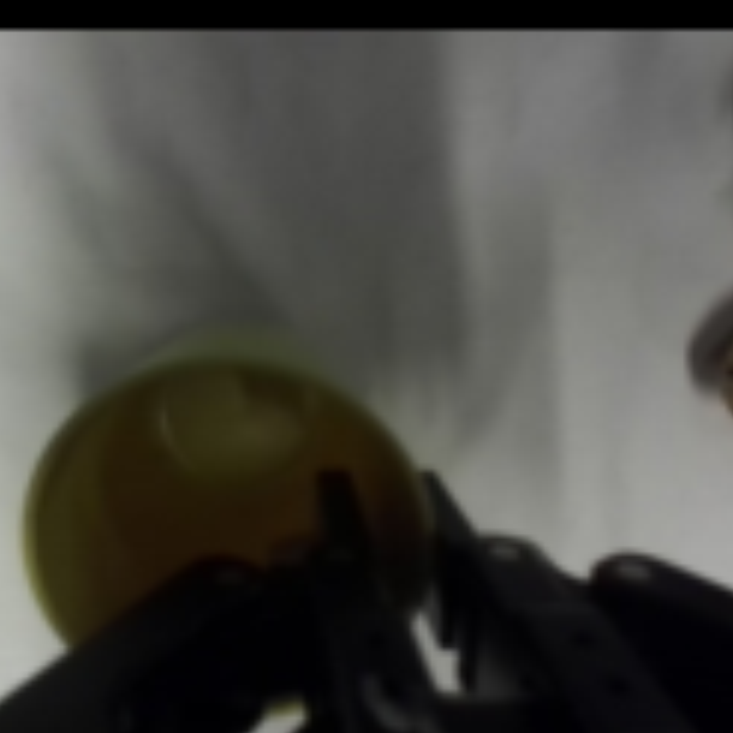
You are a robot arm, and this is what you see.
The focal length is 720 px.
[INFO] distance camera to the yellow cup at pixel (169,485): 18.8 centimeters
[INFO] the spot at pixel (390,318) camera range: 21.1 centimeters
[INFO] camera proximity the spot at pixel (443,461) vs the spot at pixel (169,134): the spot at pixel (169,134)
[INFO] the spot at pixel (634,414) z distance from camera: 23.0 centimeters
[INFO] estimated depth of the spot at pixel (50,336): 19.6 centimeters
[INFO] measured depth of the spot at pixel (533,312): 21.7 centimeters
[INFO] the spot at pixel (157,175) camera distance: 19.1 centimeters
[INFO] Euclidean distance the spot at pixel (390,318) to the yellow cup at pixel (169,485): 7.8 centimeters
